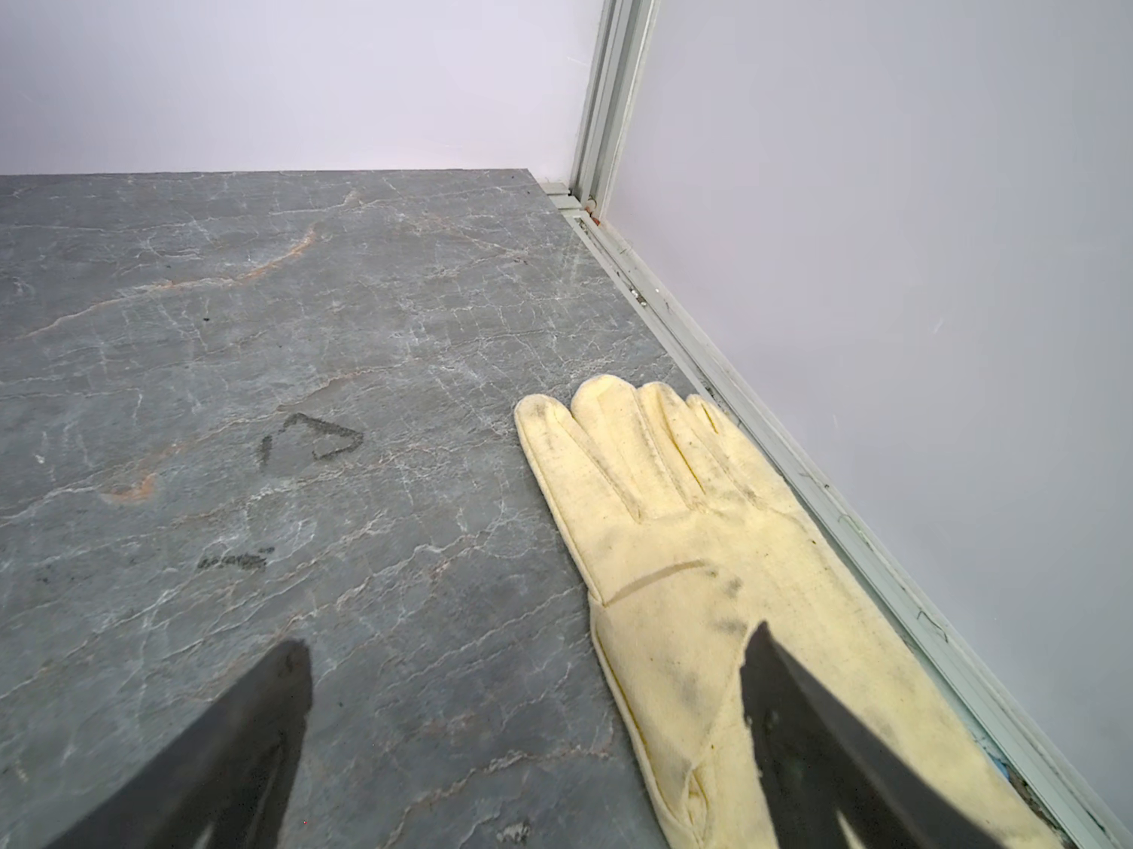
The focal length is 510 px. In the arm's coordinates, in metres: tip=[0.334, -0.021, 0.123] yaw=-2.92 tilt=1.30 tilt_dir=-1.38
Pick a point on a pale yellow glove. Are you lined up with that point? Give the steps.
Pale yellow glove: pixel (701, 552)
Spot straight below the gripper: (484, 805)
Error right in the picture ≈ 0.098 m
Error up in the picture ≈ 0.089 m
Picture right, in the arm's axes = (cos(yaw), sin(yaw)) = (cos(-2.92), sin(-2.92)) = (-0.976, -0.220)
Picture up, in the arm's axes = (-sin(yaw), cos(yaw)) = (0.220, -0.976)
Move = error right × picture right + error up × picture up = 0.098 × (-0.976, -0.220) + 0.089 × (0.220, -0.976) = (-0.076, -0.108) m
Goal = tip + move = (0.334, -0.021) + (-0.076, -0.108) = (0.258, -0.129) m
Length of the move = √((-0.076)² + (-0.108)²) = 0.132 m
Lined up (within 0.02 m)? 0.132 ≥ 0.02, so no
